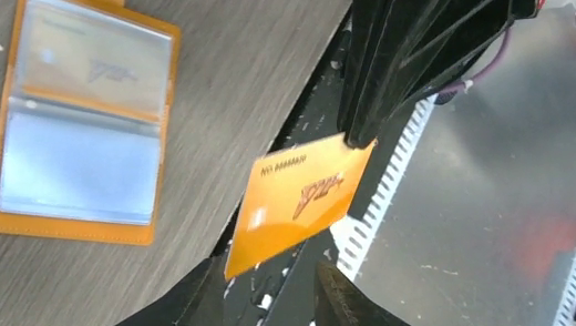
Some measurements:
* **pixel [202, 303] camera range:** 4 inches.
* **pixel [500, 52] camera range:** 22 inches.
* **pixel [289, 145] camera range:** 16 inches.
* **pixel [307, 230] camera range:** 8 inches.
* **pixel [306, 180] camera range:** 7 inches.
